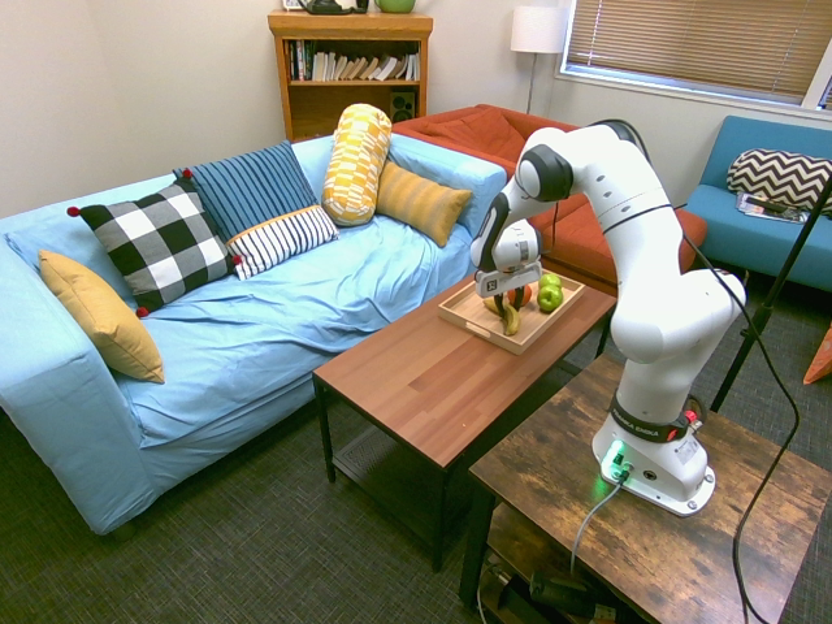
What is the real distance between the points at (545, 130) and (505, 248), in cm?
32.5
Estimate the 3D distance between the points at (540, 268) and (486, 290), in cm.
16.9
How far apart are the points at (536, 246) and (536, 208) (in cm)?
18.3
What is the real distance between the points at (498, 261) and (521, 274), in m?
0.219
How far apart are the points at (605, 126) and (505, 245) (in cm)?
40.6
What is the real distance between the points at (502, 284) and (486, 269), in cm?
18.5
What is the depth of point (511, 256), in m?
1.271
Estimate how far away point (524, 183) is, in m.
1.085
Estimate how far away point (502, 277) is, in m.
1.443
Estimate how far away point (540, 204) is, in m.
1.100
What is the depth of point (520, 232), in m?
1.283
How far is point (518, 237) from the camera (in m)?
1.275
